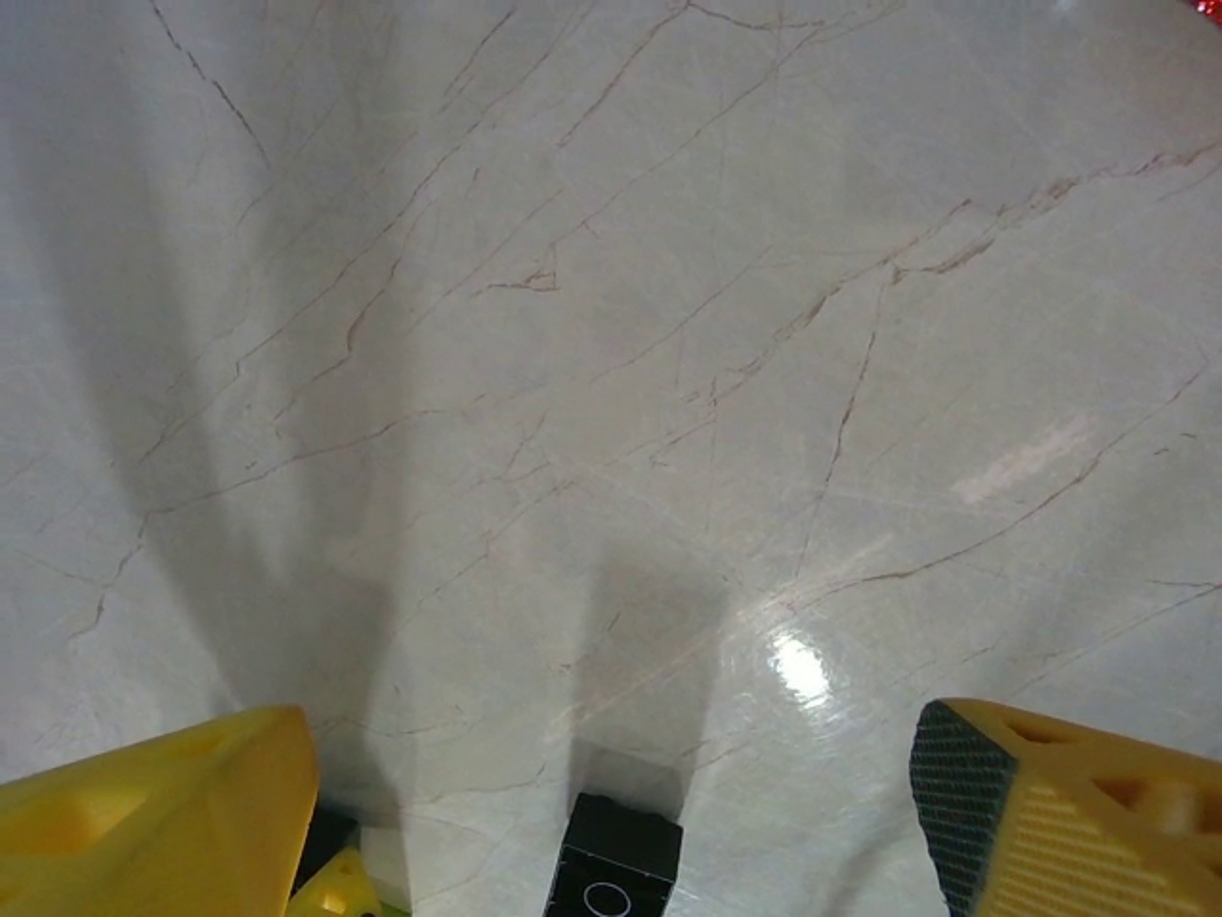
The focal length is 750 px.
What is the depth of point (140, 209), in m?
0.192
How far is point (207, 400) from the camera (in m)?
0.207
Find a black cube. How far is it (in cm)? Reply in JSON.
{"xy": [615, 862], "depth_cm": 20.0}
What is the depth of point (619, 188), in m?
0.166
